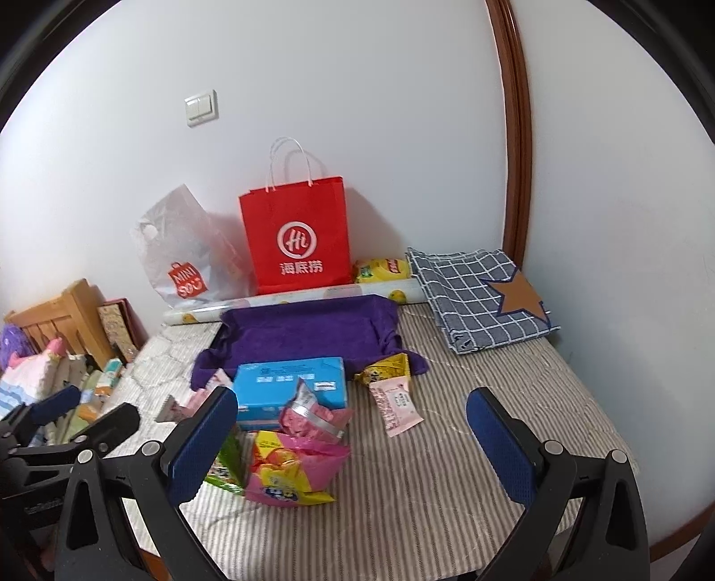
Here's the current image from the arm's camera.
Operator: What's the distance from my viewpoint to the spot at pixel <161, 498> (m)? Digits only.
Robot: 0.043
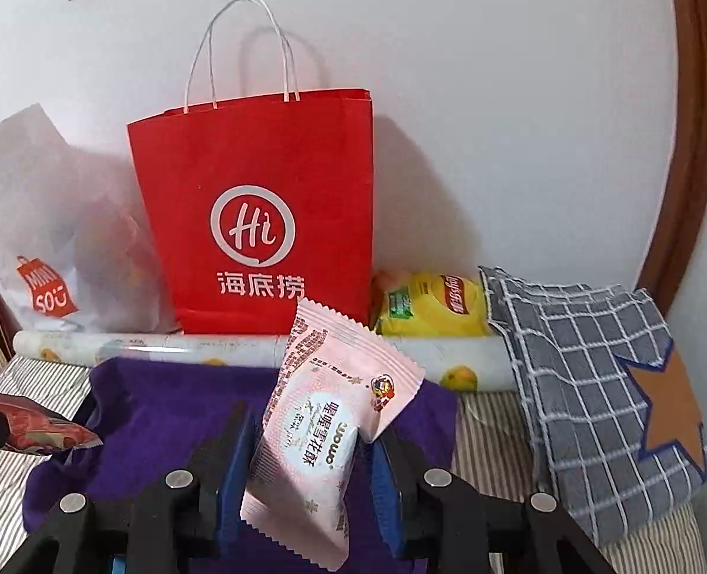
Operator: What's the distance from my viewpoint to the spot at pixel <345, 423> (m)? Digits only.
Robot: 0.091
